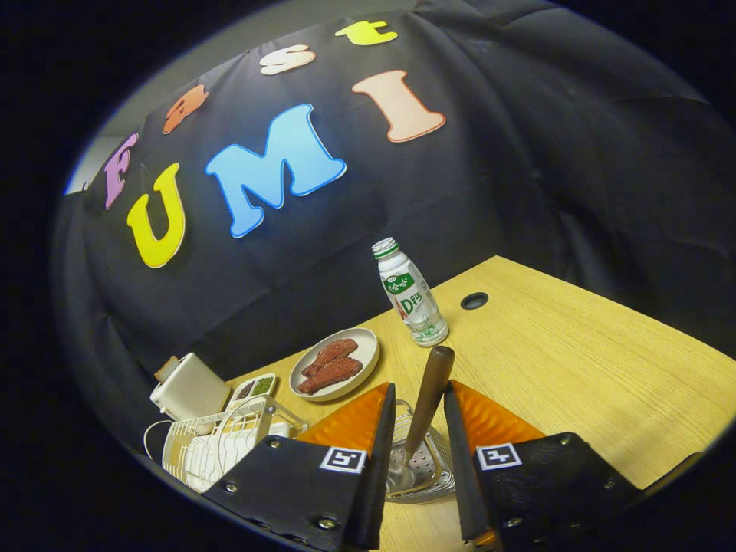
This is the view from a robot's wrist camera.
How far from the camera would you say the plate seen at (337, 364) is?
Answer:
17.0 inches
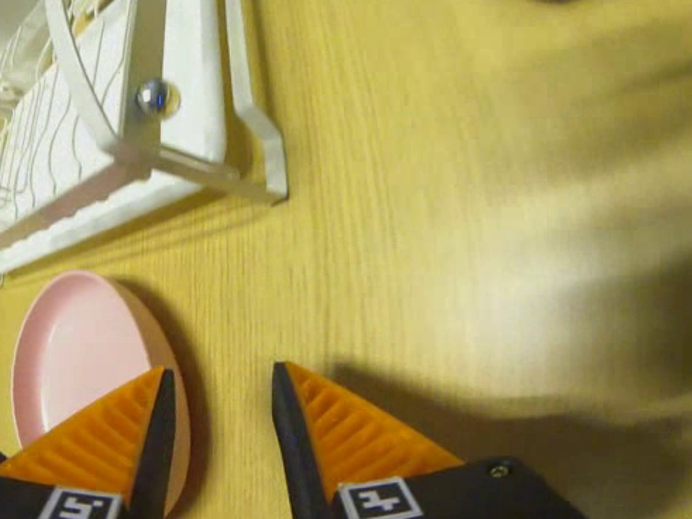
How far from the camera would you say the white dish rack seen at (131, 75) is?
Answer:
5.4 inches
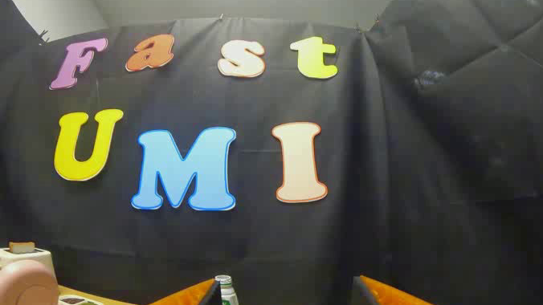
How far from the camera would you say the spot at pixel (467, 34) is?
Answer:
20.7 inches
